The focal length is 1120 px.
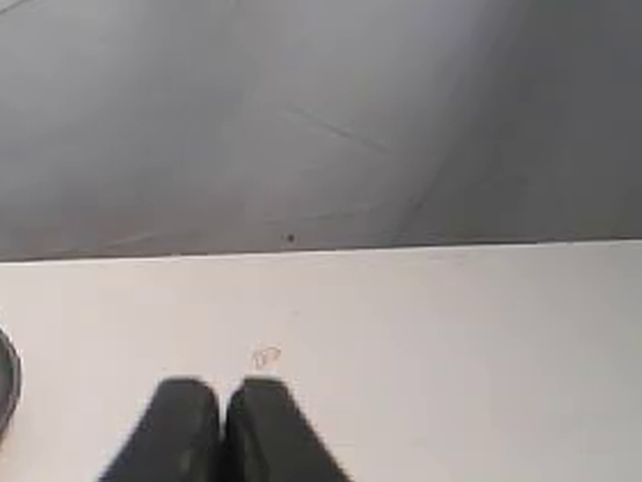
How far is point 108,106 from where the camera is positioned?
2.998 feet

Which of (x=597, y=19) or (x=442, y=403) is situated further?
(x=597, y=19)

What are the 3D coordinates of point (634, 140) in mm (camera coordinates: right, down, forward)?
(265, -87, 996)

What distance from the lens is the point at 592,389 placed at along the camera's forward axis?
587 millimetres

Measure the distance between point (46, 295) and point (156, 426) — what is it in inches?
22.95

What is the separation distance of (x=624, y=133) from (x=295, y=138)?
281mm

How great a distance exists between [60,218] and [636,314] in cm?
49.2

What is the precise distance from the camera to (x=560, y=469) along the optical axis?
0.523m

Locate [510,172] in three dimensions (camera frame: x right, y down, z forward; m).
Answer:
(0.162, -0.060, 0.994)

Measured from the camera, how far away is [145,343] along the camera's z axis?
24.28 inches

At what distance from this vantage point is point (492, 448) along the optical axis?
0.536 metres

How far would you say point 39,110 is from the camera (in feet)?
2.970

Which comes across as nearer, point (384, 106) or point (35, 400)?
point (35, 400)

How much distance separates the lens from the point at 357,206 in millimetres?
985

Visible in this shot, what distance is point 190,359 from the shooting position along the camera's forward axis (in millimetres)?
602

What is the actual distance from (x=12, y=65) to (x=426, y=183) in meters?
0.365

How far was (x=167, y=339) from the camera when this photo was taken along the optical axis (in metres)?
0.623

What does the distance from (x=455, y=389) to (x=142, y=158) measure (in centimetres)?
44.1

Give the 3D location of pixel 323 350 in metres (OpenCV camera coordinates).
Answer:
(0.001, 0.059, 0.613)

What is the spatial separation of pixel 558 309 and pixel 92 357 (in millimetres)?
266
